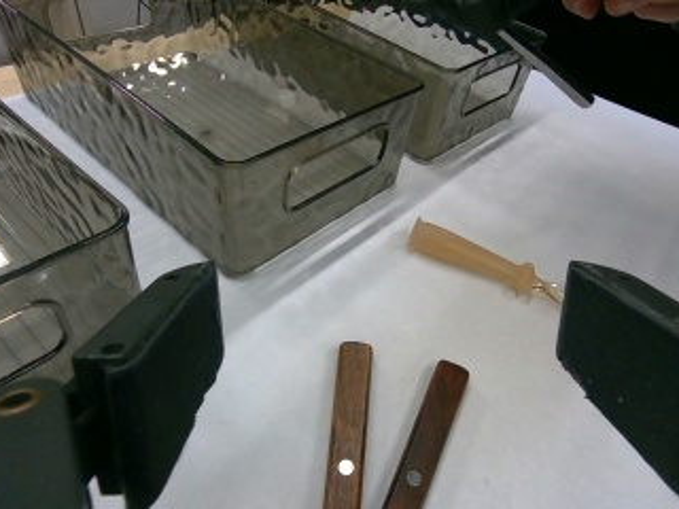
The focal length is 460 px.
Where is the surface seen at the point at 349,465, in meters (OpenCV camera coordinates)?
(0.004, 0.084, 0.182)

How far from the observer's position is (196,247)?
0.262 metres

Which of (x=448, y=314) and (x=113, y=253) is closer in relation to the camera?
(x=113, y=253)

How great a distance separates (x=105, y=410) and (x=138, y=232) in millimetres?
226

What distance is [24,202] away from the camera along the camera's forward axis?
0.271 meters

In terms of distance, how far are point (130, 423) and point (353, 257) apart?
0.717 feet

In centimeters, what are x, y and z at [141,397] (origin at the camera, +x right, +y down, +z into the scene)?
(-2.8, 2.0, 6.5)

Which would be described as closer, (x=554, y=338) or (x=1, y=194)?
(x=554, y=338)

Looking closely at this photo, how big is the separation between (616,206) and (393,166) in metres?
0.187

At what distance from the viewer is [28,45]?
298 mm

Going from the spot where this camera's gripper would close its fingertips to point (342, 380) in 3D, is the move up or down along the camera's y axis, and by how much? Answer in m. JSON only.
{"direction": "down", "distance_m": 0.050}

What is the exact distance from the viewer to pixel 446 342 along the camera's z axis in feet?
0.793

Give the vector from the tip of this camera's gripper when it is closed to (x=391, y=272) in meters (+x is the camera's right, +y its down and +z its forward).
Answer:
(0.018, 0.003, 0.161)

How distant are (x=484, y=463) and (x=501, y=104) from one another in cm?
31.4

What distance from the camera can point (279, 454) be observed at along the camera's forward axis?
19.1 cm

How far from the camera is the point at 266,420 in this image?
0.200 metres

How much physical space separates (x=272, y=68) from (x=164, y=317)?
1.126ft

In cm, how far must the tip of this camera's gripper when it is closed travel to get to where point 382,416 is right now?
11.6

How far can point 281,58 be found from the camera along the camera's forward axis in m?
0.364

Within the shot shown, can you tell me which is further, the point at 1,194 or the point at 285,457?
the point at 1,194

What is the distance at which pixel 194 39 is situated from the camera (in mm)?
430

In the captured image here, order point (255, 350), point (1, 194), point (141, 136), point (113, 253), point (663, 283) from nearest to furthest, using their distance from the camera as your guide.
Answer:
point (113, 253)
point (255, 350)
point (141, 136)
point (1, 194)
point (663, 283)

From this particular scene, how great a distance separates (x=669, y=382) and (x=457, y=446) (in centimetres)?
14.9

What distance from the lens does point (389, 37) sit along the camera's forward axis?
0.501 m

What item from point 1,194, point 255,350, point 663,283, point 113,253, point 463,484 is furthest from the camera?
point 663,283

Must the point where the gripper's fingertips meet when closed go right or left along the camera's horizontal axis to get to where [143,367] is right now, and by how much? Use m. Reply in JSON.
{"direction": "left", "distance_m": 0.041}

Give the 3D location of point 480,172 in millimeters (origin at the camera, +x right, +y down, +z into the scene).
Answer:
(113, -65, 364)
